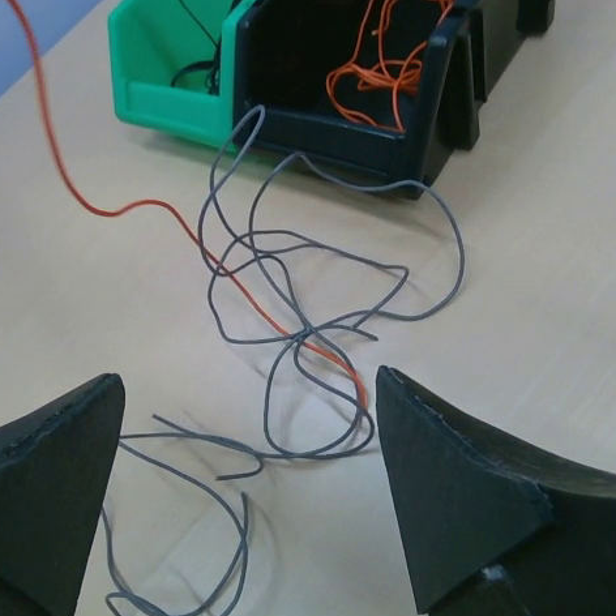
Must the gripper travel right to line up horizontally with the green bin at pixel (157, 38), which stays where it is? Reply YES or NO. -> NO
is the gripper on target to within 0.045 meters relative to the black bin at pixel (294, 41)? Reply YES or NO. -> YES
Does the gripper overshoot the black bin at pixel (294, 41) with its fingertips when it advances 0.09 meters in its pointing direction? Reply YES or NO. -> NO
